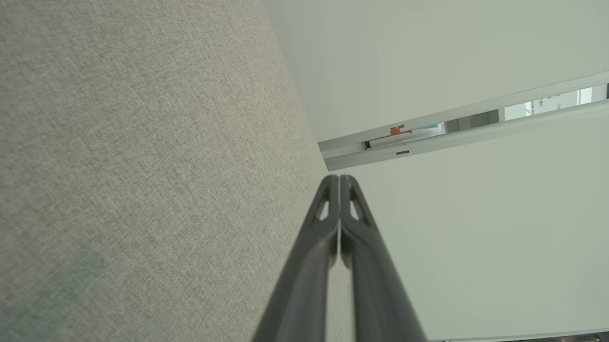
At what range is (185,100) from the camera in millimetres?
207

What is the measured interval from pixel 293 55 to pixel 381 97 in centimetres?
24.1

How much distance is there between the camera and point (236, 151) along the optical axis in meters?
0.248

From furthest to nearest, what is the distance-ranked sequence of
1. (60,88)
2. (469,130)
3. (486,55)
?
(469,130)
(486,55)
(60,88)

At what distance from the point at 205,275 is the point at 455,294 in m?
1.091

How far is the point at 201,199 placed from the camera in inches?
8.01

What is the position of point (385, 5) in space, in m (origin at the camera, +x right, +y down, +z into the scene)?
(0.176, -0.362, 0.590)

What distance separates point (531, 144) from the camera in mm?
655

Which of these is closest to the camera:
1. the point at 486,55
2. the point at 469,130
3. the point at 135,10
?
the point at 135,10

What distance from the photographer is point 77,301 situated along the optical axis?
13.2 centimetres

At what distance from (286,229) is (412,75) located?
53.2 cm

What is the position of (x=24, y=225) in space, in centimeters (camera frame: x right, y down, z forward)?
(-11.5, 2.3, 12.1)

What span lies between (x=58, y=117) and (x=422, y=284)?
1.118 metres

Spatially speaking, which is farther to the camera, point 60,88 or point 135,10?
point 135,10

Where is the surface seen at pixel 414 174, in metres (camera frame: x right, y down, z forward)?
(0.315, 0.009, 0.779)

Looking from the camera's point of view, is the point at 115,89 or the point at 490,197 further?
the point at 490,197

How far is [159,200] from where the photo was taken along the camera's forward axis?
175 millimetres

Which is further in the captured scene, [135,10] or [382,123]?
[382,123]

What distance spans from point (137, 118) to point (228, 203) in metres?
0.088

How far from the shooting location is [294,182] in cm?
33.6

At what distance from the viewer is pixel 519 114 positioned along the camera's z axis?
2.128 feet

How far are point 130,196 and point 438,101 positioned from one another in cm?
68.1

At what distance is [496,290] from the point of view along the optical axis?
93.9 centimetres
